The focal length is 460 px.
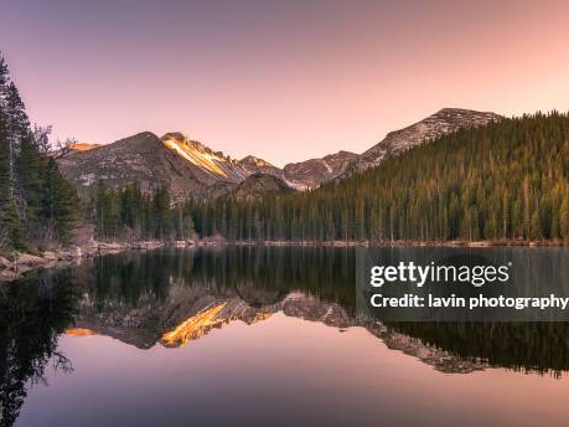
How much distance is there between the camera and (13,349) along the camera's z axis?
61.0 feet

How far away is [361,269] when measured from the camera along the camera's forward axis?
60617mm

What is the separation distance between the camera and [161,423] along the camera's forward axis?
38.8 feet

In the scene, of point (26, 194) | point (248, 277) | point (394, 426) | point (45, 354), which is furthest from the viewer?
point (26, 194)

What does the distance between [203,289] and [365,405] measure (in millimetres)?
31435

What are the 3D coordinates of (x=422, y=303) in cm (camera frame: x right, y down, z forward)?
(957, 625, 3212)

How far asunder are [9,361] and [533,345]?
68.6ft

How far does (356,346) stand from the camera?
831 inches

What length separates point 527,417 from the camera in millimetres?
12033

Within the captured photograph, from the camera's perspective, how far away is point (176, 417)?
12253 mm

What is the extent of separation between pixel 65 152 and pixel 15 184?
959 centimetres

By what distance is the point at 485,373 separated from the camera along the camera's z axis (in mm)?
16106

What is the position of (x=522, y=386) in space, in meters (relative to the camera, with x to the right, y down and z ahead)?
(7.50, 5.45, 14.53)

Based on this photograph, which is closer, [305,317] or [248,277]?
[305,317]

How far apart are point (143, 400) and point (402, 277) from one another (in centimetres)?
4098

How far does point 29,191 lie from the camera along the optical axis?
7755cm

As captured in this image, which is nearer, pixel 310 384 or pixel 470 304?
pixel 310 384

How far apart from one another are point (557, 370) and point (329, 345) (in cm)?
928

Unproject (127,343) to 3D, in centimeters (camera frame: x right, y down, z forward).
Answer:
(-748, 617, 2208)

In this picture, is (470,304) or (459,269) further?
(459,269)

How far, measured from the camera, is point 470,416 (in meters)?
12.3

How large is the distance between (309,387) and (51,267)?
56.0 m

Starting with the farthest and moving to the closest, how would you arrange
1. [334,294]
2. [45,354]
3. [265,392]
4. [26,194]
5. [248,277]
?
[26,194] → [248,277] → [334,294] → [45,354] → [265,392]
